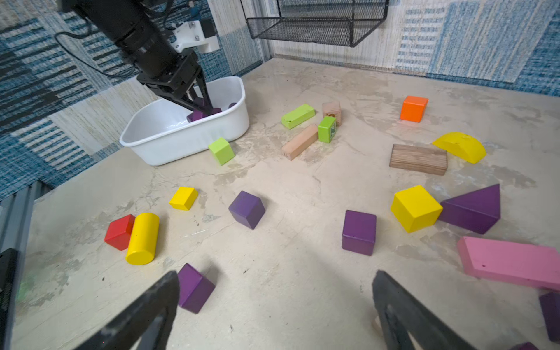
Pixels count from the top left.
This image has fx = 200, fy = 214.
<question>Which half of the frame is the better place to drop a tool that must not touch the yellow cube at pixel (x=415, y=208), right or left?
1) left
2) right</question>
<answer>1</answer>
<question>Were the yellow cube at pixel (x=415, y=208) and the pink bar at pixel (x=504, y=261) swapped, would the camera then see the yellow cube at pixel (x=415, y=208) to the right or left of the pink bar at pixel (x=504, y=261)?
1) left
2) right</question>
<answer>2</answer>
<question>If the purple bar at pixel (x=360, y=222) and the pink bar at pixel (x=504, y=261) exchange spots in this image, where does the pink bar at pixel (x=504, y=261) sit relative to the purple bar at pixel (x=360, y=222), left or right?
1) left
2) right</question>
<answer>1</answer>
